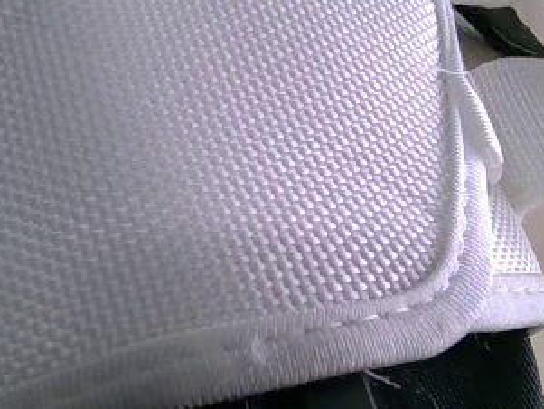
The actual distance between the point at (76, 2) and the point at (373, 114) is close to 1.5 in.
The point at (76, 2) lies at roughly 3.3 in from the camera.
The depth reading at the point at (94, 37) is 3.2 in.
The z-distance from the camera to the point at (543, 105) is 5.6 in.
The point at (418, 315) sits 2.8 in from the camera.
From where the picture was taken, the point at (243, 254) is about 2.6 in away.
